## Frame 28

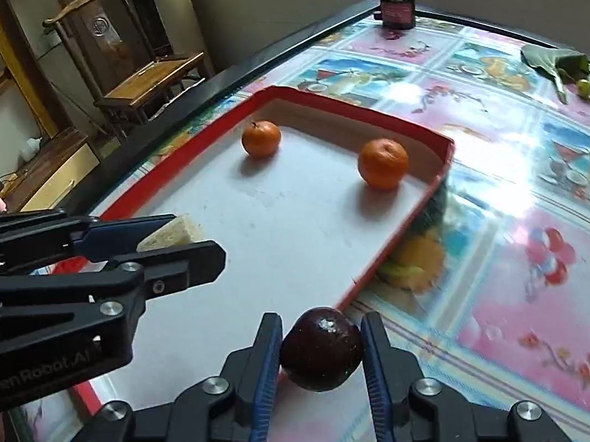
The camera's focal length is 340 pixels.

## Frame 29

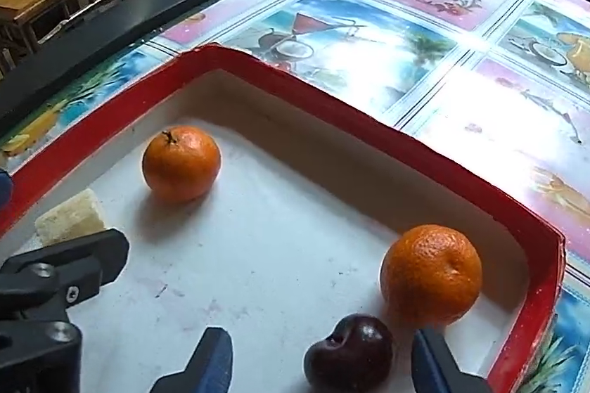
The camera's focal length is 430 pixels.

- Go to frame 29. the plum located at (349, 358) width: 3.1cm
